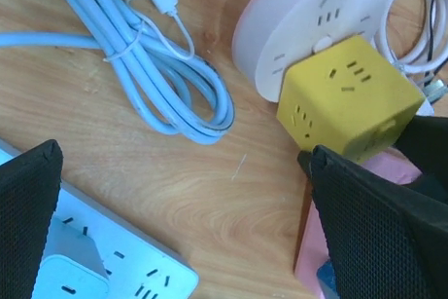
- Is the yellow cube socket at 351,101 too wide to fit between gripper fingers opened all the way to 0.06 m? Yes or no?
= Yes
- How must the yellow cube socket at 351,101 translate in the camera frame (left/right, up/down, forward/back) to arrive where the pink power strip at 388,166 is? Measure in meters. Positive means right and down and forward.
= (+0.052, +0.048, +0.062)
